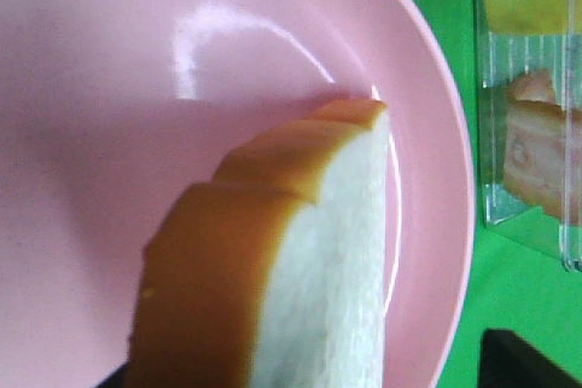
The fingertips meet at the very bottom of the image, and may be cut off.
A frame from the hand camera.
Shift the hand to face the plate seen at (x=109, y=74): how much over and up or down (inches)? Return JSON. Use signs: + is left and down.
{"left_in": 2.2, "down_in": -2.1}
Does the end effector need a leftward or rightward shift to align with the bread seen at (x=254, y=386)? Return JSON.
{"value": "left"}
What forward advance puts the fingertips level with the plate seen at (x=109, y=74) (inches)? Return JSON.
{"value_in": 2.1}
